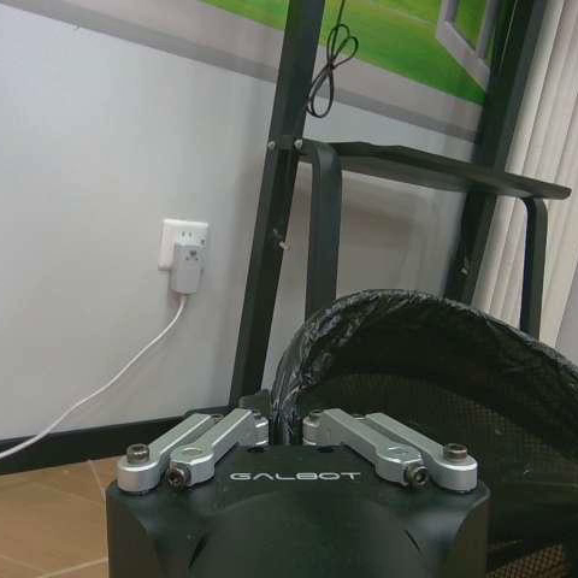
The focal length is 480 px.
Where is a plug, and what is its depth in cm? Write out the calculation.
Location: (188, 255)
Endpoints: (183, 294), (190, 245)
Apparent size = sqrt((190 - 183)**2 + (294 - 245)**2) = 49 px
Actual size ~ 8.4 cm
Distance from the camera = focal length * actual size / apparent size = 480 * 8.4 / 49 = 82.3 cm
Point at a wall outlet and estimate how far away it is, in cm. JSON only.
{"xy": [177, 231], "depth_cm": 80.3}
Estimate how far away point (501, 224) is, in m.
1.067
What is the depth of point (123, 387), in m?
0.834
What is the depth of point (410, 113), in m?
1.013
